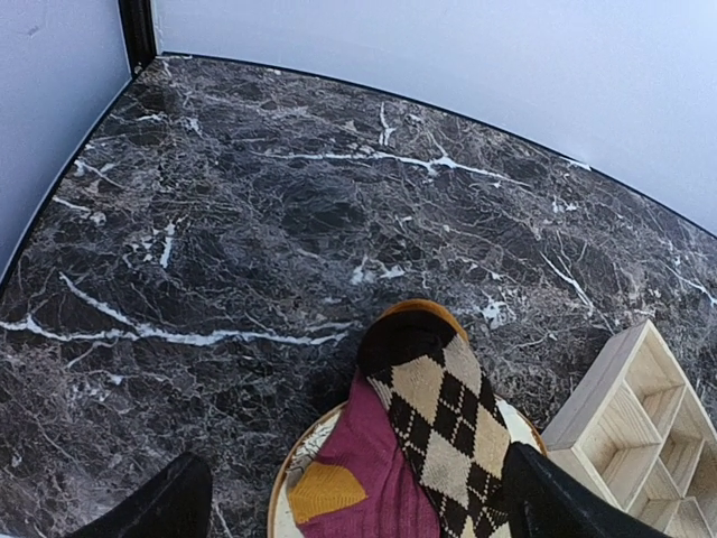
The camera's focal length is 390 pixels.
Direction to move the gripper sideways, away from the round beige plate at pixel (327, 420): right.
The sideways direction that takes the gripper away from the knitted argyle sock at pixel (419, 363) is left.
